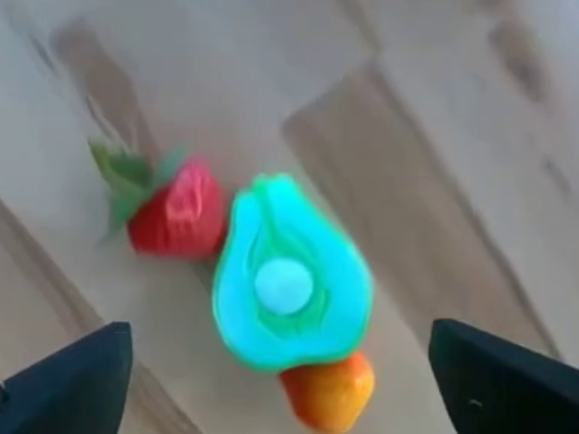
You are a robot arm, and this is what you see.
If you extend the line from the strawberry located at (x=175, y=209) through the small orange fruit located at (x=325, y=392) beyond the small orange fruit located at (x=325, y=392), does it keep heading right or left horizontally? Right
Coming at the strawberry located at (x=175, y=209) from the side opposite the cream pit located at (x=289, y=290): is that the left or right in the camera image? Left
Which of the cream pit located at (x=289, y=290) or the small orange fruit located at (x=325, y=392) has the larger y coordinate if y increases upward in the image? The cream pit
